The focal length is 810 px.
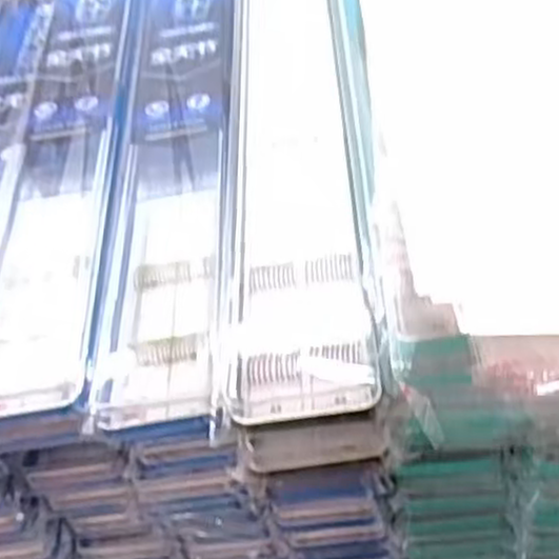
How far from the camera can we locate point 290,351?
313 millimetres

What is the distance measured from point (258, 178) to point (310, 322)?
0.106 m

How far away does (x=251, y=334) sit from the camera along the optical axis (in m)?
0.323

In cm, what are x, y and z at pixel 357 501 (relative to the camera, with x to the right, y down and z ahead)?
(3.8, 11.0, 39.0)

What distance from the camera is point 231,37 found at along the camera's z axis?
0.507m

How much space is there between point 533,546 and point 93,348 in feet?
0.750

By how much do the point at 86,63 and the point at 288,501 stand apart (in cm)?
30.2

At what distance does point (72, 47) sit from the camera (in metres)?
0.535

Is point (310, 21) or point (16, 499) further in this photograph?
point (310, 21)

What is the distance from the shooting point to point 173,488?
0.370 meters

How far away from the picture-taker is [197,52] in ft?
1.672

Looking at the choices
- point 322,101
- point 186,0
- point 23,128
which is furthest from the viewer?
point 186,0

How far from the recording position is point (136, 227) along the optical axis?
1.345 ft

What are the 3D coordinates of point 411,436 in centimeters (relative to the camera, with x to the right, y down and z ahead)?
(4.8, 5.7, 28.9)

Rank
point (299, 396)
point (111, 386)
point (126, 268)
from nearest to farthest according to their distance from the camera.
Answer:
1. point (299, 396)
2. point (111, 386)
3. point (126, 268)

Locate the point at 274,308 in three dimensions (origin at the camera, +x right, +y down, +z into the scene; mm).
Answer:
(-2, 12, 330)

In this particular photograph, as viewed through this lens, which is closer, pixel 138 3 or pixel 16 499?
pixel 16 499

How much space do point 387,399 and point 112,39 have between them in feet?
1.148

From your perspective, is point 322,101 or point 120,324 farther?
point 322,101

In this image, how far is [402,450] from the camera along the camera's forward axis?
29.0 cm

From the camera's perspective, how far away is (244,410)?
0.966ft

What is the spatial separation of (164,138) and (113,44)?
11.9 centimetres

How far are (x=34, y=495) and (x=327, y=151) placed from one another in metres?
0.226
